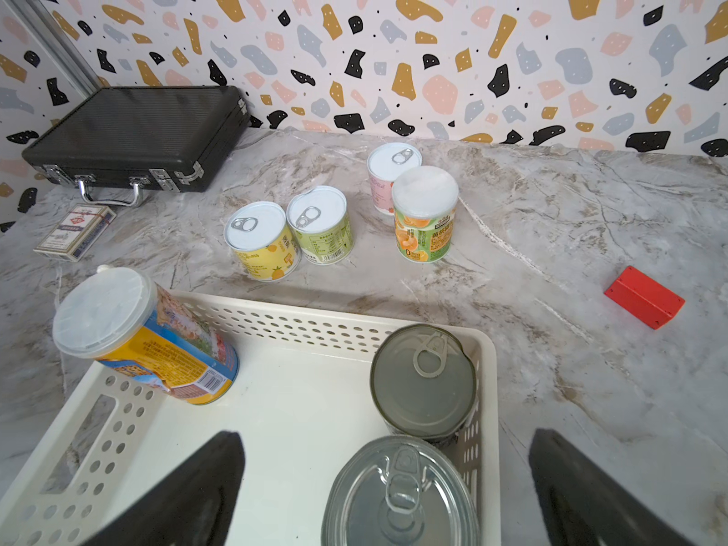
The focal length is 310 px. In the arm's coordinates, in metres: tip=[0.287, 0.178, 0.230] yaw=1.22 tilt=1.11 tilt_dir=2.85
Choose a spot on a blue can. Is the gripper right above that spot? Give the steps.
Blue can: pixel (398, 496)
Where the gripper would land: (409, 480)
Error right in the image ~ -0.007 m
Error up in the image ~ -0.007 m
Image right, in the arm's axes = (cos(yaw), sin(yaw)) = (cos(1.22), sin(1.22)) = (0.344, 0.939)
Image up, in the arm's axes = (-sin(yaw), cos(yaw)) = (-0.939, 0.344)
Move = error right * image right + error up * image up = -0.007 * (0.344, 0.939) + (-0.007) * (-0.939, 0.344) = (0.004, -0.009) m
New position = tip + move = (0.287, 0.178) + (0.004, -0.009) = (0.291, 0.169) m
Distance to move = sqrt(0.004**2 + (-0.009)**2) = 0.010 m
Lined up (within 0.02 m)? 0.010 < 0.02, so yes
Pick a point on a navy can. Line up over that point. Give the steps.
Navy can: pixel (424, 378)
Where the gripper would land: (409, 480)
Error right in the image ~ 0.011 m
Error up in the image ~ 0.056 m
Image right, in the arm's axes = (cos(yaw), sin(yaw)) = (cos(1.22), sin(1.22)) = (0.344, 0.939)
Image up, in the arm's axes = (-sin(yaw), cos(yaw)) = (-0.939, 0.344)
Move = error right * image right + error up * image up = 0.011 * (0.344, 0.939) + 0.056 * (-0.939, 0.344) = (-0.049, 0.030) m
New position = tip + move = (0.287, 0.178) + (-0.049, 0.030) = (0.238, 0.208) m
Distance to move = sqrt((-0.049)**2 + 0.030**2) = 0.057 m
Lined up already (within 0.02 m)? 0.057 >= 0.02, so no
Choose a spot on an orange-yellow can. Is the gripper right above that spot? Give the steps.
Orange-yellow can: pixel (147, 340)
Where the gripper would land: (409, 480)
Error right in the image ~ -0.193 m
Error up in the image ~ 0.080 m
Image right, in the arm's axes = (cos(yaw), sin(yaw)) = (cos(1.22), sin(1.22)) = (0.344, 0.939)
Image up, in the arm's axes = (-sin(yaw), cos(yaw)) = (-0.939, 0.344)
Move = error right * image right + error up * image up = -0.193 * (0.344, 0.939) + 0.080 * (-0.939, 0.344) = (-0.142, -0.154) m
New position = tip + move = (0.287, 0.178) + (-0.142, -0.154) = (0.145, 0.024) m
Distance to move = sqrt((-0.142)**2 + (-0.154)**2) = 0.209 m
Lined up (within 0.02 m)? 0.209 >= 0.02, so no
